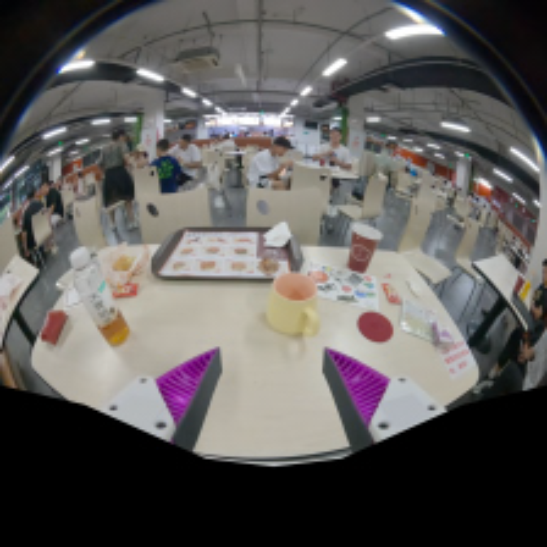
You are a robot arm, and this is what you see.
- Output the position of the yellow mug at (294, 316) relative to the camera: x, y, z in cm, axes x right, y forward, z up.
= [3.6, 37.3, -7.7]
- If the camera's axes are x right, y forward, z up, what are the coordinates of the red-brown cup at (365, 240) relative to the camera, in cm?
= [24.5, 53.4, 8.7]
